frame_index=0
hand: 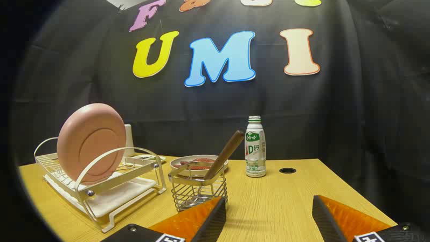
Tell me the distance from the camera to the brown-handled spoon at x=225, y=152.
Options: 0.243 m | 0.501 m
0.243 m
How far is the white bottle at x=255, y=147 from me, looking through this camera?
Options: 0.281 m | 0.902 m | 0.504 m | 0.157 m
0.504 m
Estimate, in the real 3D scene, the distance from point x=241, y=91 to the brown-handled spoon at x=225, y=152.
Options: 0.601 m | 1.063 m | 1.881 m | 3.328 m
0.601 m
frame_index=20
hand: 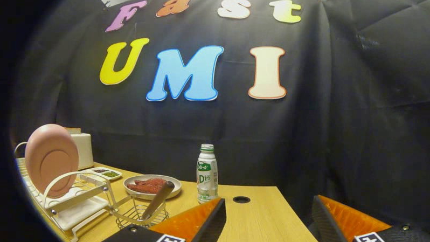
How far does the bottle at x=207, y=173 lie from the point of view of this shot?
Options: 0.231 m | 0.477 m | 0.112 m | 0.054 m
0.477 m
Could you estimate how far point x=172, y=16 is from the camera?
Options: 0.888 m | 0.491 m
0.888 m
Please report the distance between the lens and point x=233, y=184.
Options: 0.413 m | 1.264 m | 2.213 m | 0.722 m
0.722 m
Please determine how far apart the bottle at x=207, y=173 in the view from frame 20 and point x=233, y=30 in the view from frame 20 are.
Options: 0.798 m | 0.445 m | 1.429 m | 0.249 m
0.798 m
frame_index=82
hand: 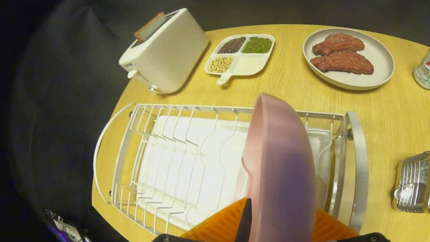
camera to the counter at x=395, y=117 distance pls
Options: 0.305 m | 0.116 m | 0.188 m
0.188 m
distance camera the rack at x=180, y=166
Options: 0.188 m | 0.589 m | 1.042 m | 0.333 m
0.333 m
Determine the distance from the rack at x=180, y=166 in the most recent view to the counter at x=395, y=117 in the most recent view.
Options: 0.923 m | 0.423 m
0.423 m
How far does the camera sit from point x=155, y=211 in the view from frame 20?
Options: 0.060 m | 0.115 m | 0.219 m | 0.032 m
0.219 m
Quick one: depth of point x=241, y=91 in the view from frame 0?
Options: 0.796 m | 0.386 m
0.796 m
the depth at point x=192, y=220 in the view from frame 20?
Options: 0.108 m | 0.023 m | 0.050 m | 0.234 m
0.108 m
